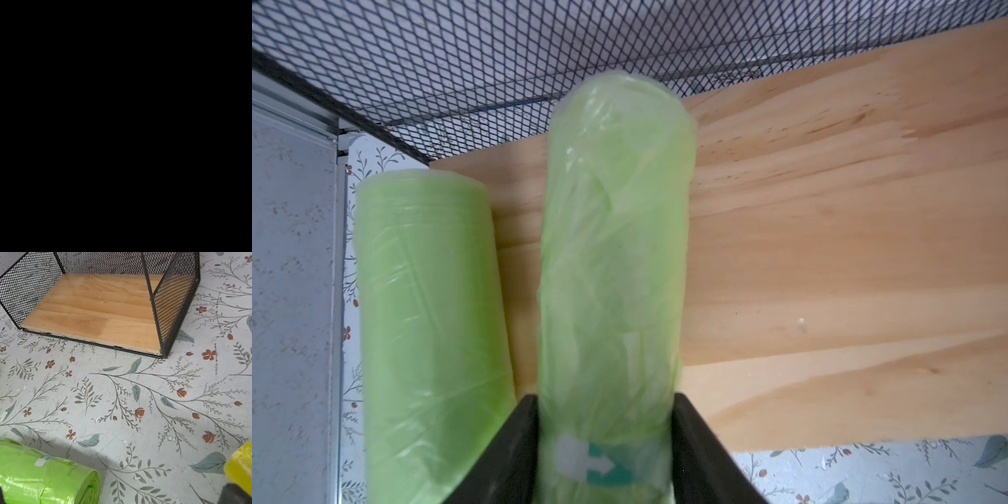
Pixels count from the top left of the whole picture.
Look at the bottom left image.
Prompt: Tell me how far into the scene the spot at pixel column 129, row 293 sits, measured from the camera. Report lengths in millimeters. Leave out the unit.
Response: 405

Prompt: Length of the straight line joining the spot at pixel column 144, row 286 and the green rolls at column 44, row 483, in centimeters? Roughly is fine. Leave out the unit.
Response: 31

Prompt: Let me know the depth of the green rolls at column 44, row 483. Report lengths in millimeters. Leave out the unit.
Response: 221

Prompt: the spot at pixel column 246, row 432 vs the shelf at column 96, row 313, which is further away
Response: shelf at column 96, row 313

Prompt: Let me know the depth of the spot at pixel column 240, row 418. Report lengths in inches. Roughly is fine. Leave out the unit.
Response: 10

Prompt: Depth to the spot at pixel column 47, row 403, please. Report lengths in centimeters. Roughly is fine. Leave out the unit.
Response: 34

